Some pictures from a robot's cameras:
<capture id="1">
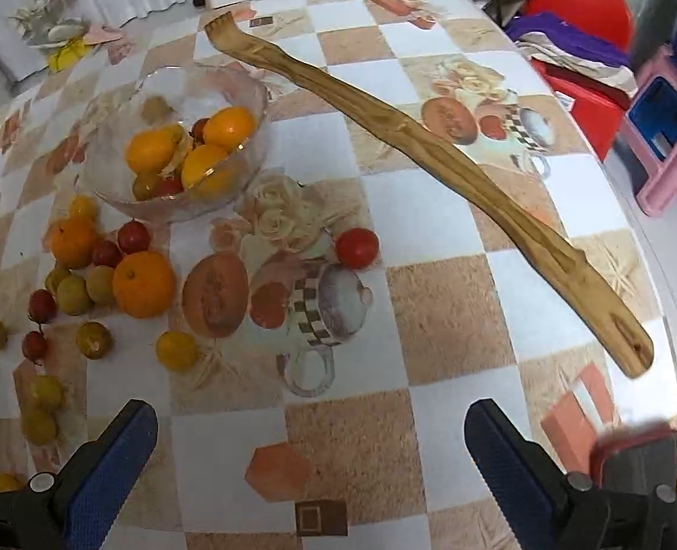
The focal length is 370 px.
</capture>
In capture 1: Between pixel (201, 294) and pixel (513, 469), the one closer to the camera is pixel (513, 469).
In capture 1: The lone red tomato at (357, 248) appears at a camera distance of 0.190 m.
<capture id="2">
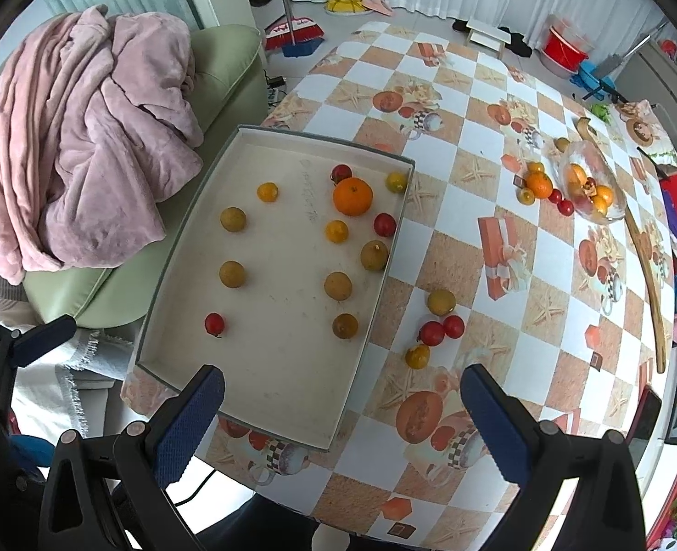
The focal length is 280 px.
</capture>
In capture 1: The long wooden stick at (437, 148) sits 0.223 m from the camera.
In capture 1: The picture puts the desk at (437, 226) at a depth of 0.211 m.
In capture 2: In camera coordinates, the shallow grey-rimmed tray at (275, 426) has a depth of 0.229 m.
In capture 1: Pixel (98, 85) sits 0.312 m from the camera.
